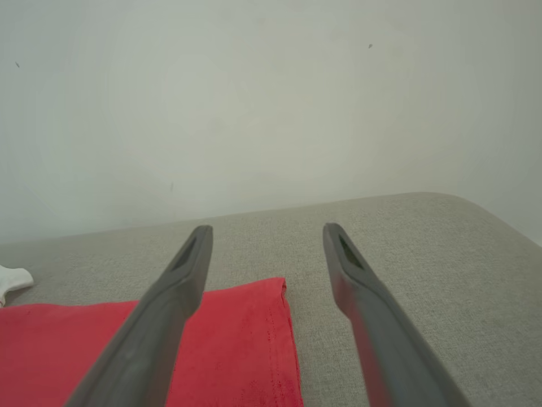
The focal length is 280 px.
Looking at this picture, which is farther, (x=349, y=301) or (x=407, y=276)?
(x=407, y=276)

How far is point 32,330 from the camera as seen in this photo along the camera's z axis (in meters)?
0.223

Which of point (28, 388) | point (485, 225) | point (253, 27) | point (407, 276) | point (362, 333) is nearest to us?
point (362, 333)

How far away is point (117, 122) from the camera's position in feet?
1.623

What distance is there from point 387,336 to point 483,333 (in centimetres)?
19.9

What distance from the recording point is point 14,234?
0.571 metres

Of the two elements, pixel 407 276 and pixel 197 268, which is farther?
pixel 407 276

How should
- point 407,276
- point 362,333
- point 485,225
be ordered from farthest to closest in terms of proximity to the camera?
point 485,225
point 407,276
point 362,333

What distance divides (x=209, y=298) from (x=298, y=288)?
8.1 centimetres

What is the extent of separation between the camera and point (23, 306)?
237 mm

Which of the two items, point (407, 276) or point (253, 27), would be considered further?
point (253, 27)

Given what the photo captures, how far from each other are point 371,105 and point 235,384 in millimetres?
479

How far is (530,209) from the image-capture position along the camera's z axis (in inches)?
22.79

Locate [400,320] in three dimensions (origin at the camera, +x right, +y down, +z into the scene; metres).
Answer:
(0.032, 0.028, 0.064)

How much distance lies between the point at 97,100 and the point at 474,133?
2.232 feet

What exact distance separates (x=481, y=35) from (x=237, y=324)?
1.916ft

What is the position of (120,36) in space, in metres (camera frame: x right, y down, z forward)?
(-0.234, -0.259, 0.446)

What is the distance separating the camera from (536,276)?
0.242m

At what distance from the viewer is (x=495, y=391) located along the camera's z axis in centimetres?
15.6

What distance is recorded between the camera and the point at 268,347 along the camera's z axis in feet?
0.633

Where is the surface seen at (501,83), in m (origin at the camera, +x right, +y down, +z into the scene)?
(0.411, -0.214, 0.483)

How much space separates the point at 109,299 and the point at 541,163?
0.783 meters

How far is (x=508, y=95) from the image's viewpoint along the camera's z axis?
49.1 cm
